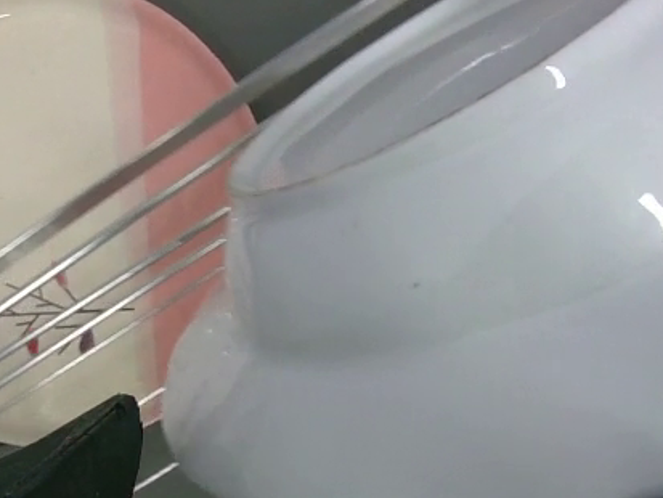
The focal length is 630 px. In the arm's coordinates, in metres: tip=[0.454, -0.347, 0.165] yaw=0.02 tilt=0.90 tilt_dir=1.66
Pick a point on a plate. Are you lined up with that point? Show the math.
Plate: pixel (31, 85)
Spot straight below the gripper: (294, 409)
Offset right in the image ≈ -0.134 m
Offset up in the image ≈ 0.135 m
Image right, in the arm's axes = (cos(yaw), sin(yaw)) = (cos(0.02), sin(0.02)) = (1.000, 0.020)
Image up, in the arm's axes = (-sin(yaw), cos(yaw)) = (-0.020, 1.000)
Move = offset right × image right + offset up × image up = -0.134 × (1.000, 0.020) + 0.135 × (-0.020, 1.000) = (-0.137, 0.132) m
Goal = tip + move = (0.454, -0.347) + (-0.137, 0.132) = (0.317, -0.215) m
Length of the move = √((-0.137)² + 0.132²) = 0.190 m
Lined up (within 0.02 m)? 0.190 ≥ 0.02, so no
